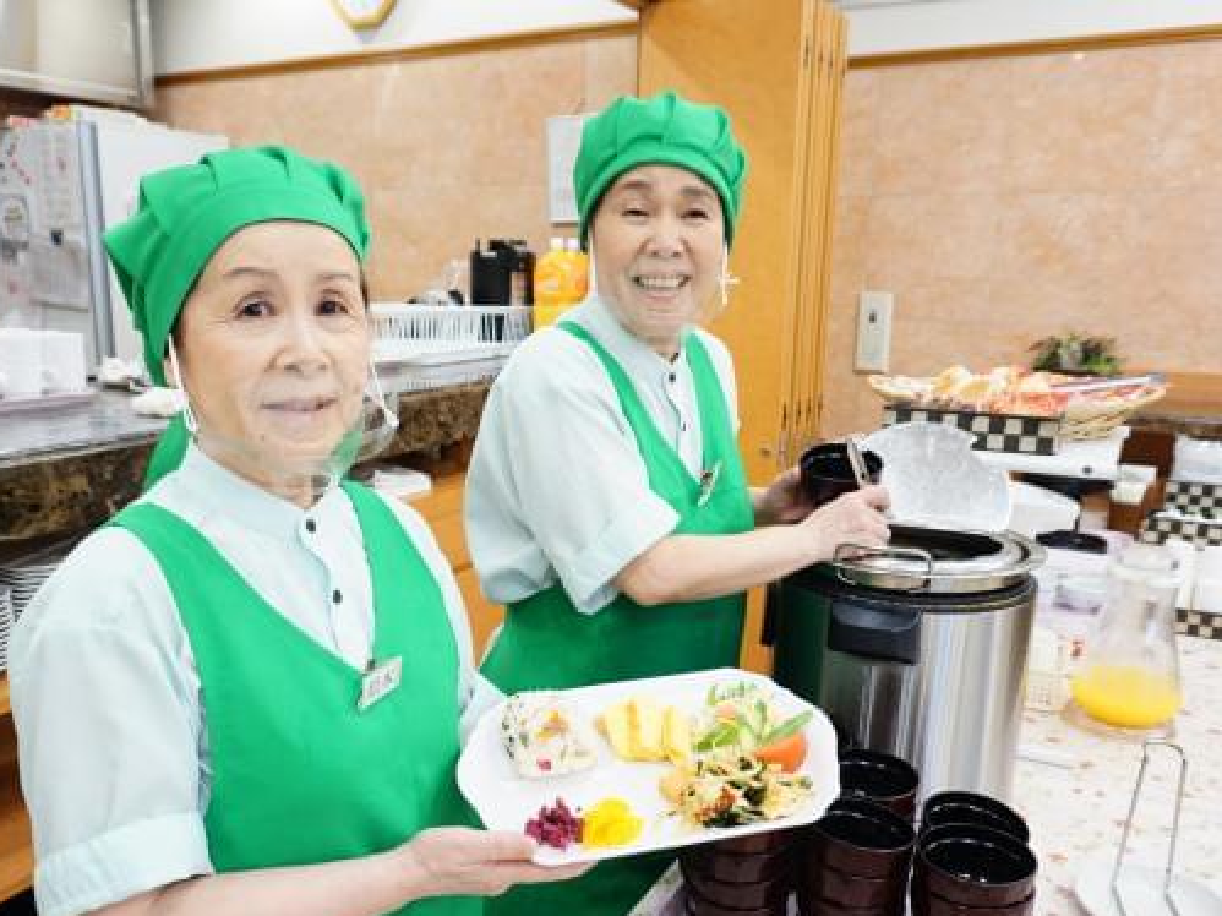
Determine whether the glass pitcher of orange juice at pixel column 1132, row 645 is positioned at a distance of less than 3.7 ft from the camera.
Options: No | Yes
=> No
How far away from the viewer does the spot at column 1132, row 620 sit?
Options: 10.1 ft | 30.9 ft | 17.7 ft | 5.8 ft
=> 5.8 ft
Estimate the distance from the camera to the spot at column 508, row 784.
Options: 7.2 ft | 4.3 ft
=> 4.3 ft
Depth of the spot at column 990, row 851 from the viewer?
Options: 3.9 ft | 8.4 ft
=> 3.9 ft
